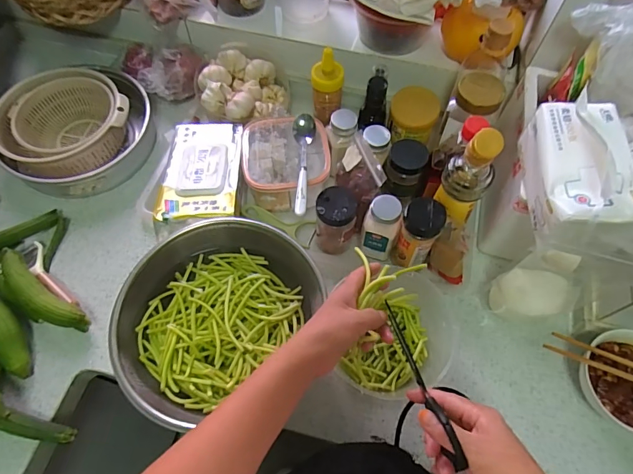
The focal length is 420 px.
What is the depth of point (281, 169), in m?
0.645
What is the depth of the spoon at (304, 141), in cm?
62.5
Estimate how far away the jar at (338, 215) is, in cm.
63.1
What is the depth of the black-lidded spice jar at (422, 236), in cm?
58.6
